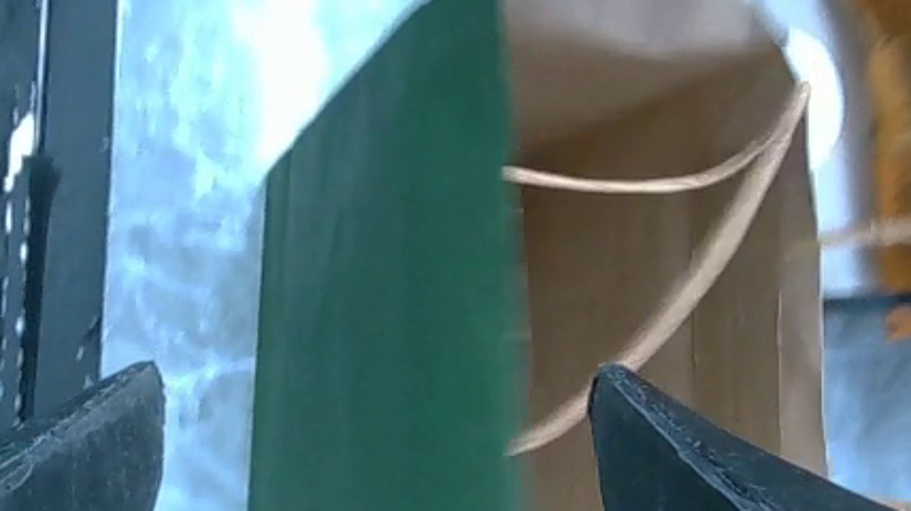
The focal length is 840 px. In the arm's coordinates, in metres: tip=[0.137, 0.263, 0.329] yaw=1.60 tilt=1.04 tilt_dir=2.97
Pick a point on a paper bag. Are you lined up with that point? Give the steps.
Paper bag: at (441, 301)
Where the gripper would land, going straight down: (219, 387)
Error right in the picture ≈ 0.040 m
Error up in the picture ≈ 0.024 m
Picture right, in the arm's axes = (cos(yaw), sin(yaw)) = (cos(1.60), sin(1.60)) = (-0.029, 1.000)
Picture up, in the arm's axes = (-sin(yaw), cos(yaw)) = (-1.000, -0.029)
Move = error right * picture right + error up * picture up = 0.040 * (-0.029, 1.000) + 0.024 * (-1.000, -0.029) = (-0.025, 0.039) m
Goal = tip + move = (0.137, 0.263) + (-0.025, 0.039) = (0.112, 0.302) m
Distance to move = sqrt((-0.025)^2 + 0.039^2) = 0.046 m
Lined up (within 0.02 m)? 0.046 >= 0.02, so no
